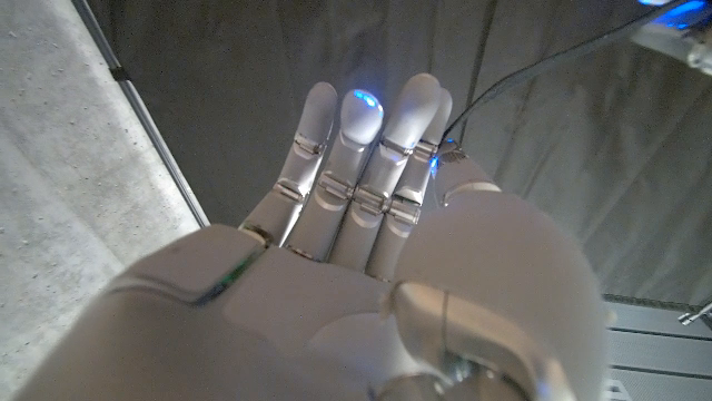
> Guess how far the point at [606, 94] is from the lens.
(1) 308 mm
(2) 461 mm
(2) 461 mm
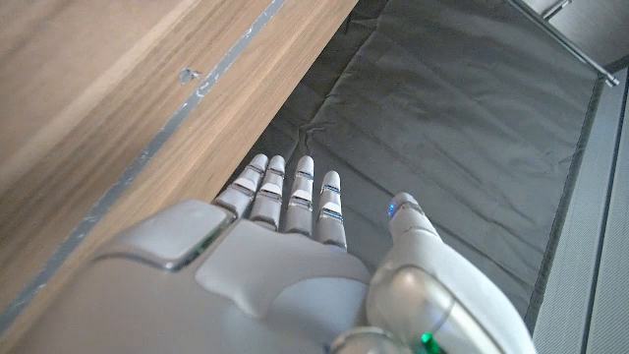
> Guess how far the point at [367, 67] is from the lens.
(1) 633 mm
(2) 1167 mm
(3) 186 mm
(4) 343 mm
(1) 633 mm
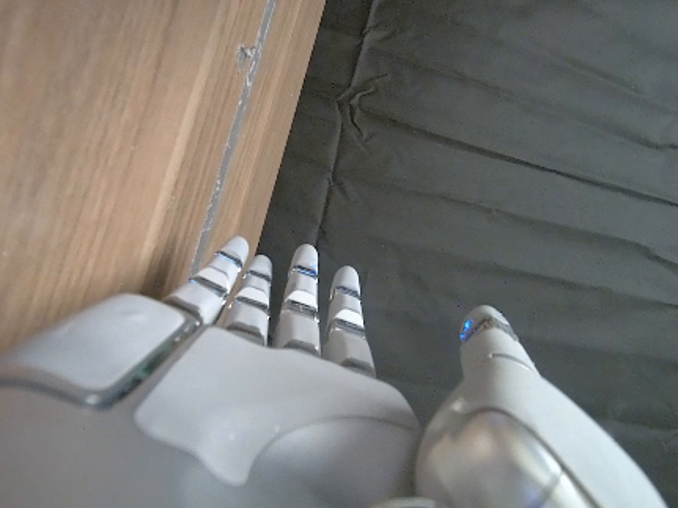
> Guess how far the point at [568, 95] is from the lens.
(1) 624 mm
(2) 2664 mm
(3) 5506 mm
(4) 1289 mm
(1) 624 mm
